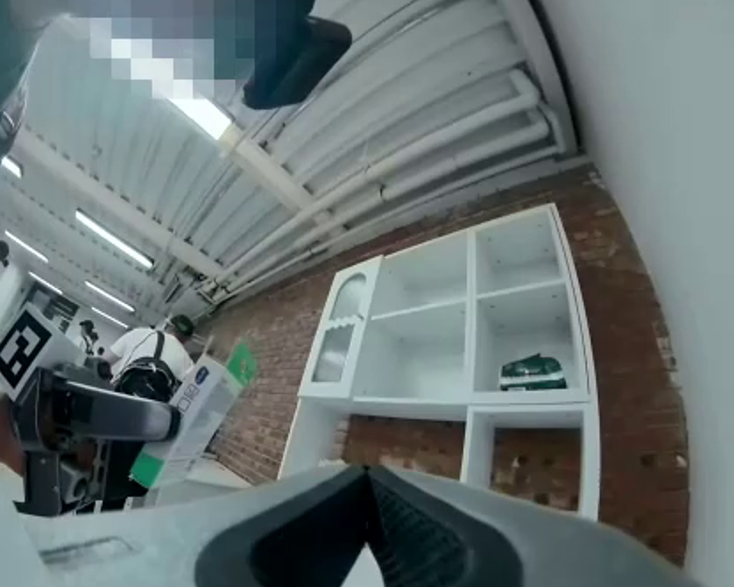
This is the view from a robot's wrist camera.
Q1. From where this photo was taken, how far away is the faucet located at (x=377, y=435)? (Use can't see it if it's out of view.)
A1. can't see it

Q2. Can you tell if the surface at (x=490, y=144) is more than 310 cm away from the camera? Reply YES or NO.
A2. NO.

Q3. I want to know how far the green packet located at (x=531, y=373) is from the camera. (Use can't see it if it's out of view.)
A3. Approximately 59 cm.

